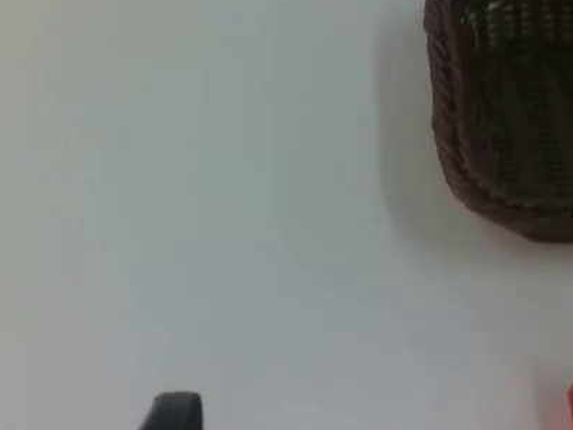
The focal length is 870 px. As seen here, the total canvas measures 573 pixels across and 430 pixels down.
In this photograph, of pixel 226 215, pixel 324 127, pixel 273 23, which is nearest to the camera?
pixel 226 215

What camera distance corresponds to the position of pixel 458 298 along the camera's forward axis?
0.464m

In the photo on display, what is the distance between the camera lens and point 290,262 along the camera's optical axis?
47.9 cm

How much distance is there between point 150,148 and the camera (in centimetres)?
53.0

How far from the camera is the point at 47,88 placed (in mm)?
562

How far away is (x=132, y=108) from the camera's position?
0.550 metres

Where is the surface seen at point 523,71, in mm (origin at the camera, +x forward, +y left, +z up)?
(539, -142, 86)

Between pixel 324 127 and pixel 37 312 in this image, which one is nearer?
pixel 37 312

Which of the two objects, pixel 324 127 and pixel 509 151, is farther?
pixel 324 127

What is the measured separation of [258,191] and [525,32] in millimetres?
191

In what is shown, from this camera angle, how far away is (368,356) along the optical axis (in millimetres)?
446

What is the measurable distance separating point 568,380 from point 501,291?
0.056 meters

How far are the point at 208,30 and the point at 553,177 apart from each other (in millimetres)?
246

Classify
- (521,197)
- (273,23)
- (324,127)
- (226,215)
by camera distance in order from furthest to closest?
(273,23), (324,127), (226,215), (521,197)

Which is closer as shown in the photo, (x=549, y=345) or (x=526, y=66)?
(x=549, y=345)

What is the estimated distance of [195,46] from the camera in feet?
1.909

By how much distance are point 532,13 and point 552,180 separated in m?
0.112

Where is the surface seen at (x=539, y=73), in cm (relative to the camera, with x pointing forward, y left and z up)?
(53.8, -15.1, 8.5)

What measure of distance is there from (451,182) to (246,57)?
198 millimetres

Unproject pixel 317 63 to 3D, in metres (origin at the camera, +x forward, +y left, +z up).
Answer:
(0.569, -0.020, 0.099)

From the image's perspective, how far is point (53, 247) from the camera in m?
0.488

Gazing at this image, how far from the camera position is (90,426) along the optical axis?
0.425m

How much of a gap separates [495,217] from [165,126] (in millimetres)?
217
